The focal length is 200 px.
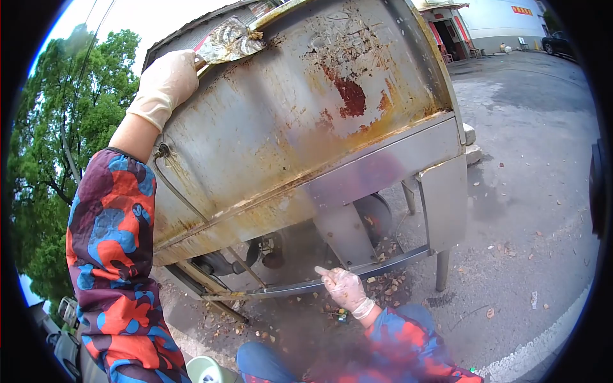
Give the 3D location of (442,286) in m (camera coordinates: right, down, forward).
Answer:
(0.596, 0.422, 0.620)

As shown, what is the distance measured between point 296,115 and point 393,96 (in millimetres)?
192

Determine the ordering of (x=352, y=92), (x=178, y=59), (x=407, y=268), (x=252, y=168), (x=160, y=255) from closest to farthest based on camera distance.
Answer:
(x=178, y=59)
(x=352, y=92)
(x=252, y=168)
(x=160, y=255)
(x=407, y=268)

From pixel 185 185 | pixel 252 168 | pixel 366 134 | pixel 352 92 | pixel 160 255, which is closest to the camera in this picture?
pixel 352 92

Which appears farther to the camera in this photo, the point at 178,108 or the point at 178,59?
the point at 178,108

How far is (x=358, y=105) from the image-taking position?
13.11 inches

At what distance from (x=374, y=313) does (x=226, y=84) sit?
1.888ft

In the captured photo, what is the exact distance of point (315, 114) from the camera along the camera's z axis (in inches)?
13.85

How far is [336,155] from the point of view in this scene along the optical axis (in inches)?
15.28

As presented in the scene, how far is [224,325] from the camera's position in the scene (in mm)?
1111

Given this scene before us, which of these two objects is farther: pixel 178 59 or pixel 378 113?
pixel 378 113

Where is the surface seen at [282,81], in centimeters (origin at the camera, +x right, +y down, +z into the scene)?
(-4.5, -20.5, 32.5)

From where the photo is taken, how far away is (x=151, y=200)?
0.541ft

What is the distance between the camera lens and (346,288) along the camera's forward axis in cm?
38.0

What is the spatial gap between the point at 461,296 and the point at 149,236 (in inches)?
41.99

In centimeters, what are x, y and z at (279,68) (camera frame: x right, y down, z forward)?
(-5.0, -22.8, 31.3)

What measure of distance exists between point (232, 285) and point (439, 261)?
155.8cm

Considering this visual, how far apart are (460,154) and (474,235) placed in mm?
841

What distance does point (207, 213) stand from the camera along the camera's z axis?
521mm

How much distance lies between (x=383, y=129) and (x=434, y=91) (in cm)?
14.1

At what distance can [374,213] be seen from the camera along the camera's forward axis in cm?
47.9

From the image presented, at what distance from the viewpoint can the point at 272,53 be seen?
0.296 m

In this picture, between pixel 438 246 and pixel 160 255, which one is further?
pixel 160 255
